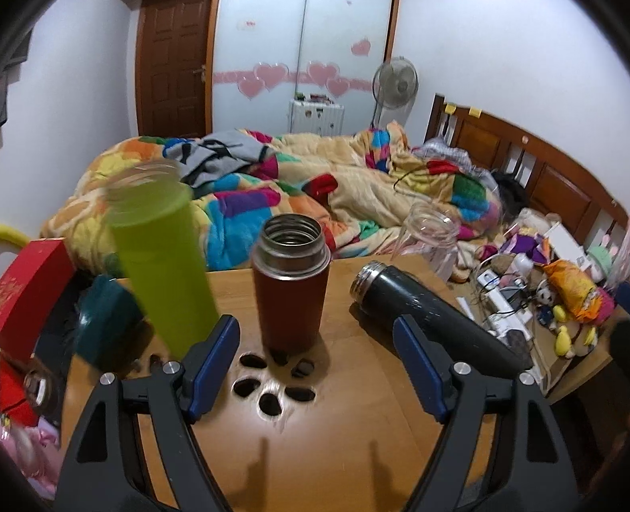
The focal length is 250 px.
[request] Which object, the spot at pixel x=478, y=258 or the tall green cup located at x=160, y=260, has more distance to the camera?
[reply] The spot at pixel x=478, y=258 sits farther back.
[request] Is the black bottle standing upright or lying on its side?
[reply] The black bottle is lying on its side.
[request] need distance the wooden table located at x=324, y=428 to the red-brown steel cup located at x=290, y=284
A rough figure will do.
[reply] About 13 centimetres.
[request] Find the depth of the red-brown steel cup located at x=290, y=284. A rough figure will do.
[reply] Looks like 17 centimetres.
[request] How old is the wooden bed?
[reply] The photo can't show how old the bed is, so I can't tell.
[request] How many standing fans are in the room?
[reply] One
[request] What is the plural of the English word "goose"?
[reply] Geese
